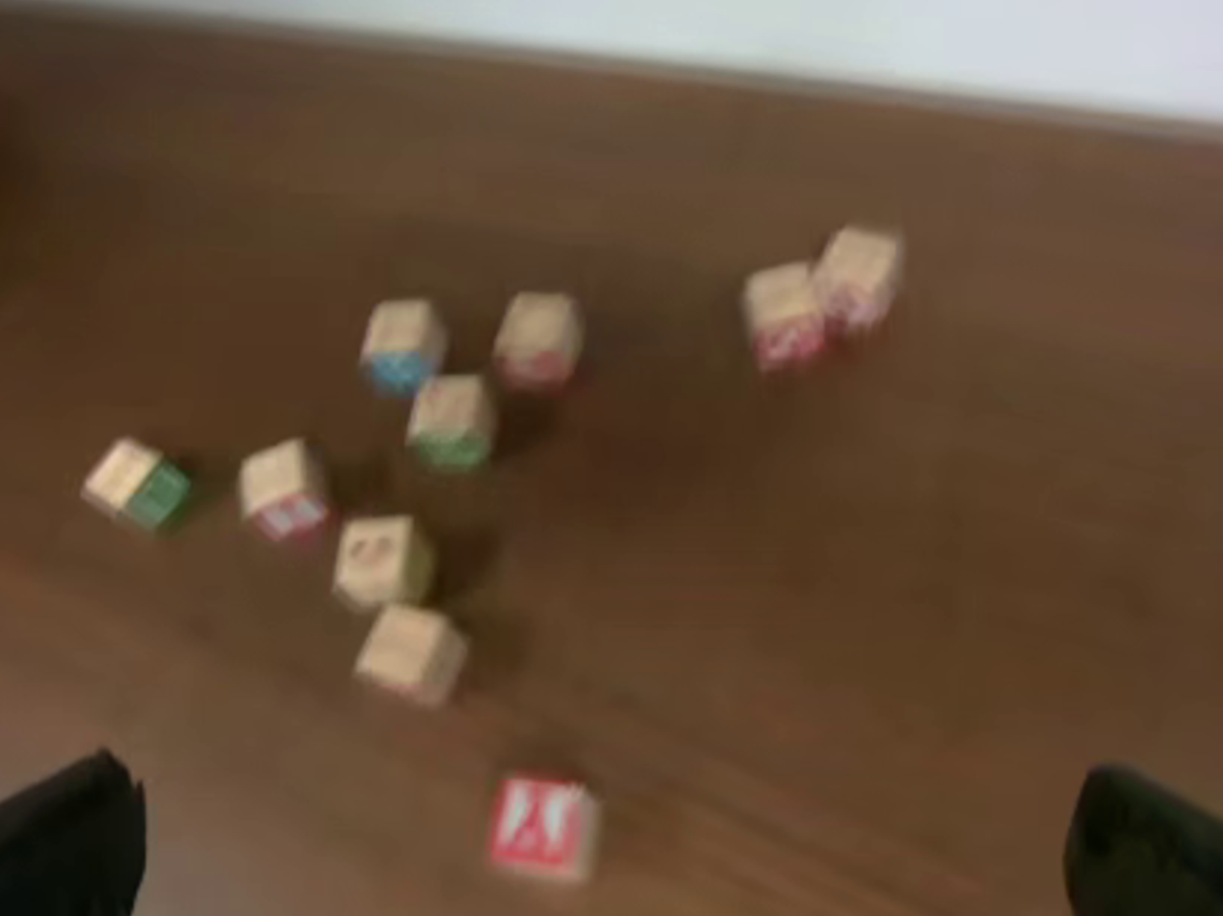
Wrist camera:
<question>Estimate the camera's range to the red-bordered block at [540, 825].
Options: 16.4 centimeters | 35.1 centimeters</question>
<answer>35.1 centimeters</answer>
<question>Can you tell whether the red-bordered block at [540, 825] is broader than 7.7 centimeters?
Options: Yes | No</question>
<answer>No</answer>
